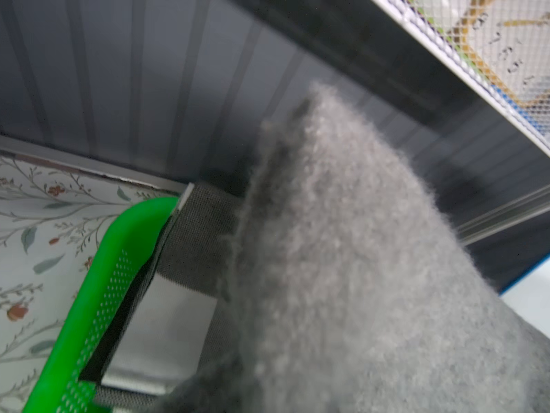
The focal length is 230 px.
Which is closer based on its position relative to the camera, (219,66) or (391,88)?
(219,66)

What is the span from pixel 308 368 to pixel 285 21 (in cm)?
28.9

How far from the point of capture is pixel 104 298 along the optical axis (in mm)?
216

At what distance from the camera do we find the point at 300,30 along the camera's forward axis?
0.252 m

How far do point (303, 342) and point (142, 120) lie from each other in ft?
1.199

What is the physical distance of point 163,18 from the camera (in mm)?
236

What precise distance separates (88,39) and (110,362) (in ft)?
0.991

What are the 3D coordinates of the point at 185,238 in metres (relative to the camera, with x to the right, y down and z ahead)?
(-0.104, 0.034, 0.268)

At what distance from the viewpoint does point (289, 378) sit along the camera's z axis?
0.058 m

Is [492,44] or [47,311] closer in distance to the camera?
[492,44]

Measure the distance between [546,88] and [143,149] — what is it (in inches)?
19.89

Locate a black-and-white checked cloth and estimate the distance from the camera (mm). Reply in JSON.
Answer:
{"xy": [178, 304], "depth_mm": 245}

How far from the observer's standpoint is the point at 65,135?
13.50 inches

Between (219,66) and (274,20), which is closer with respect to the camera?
(274,20)

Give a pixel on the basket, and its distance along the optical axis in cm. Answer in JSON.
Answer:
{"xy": [88, 304], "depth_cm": 20.2}

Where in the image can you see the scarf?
(357, 268)

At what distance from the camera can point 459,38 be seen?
0.182 m

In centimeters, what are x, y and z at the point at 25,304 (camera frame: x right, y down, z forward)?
(-27.0, 9.9, 25.1)

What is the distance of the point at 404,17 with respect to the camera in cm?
14.7

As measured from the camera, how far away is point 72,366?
0.185 meters
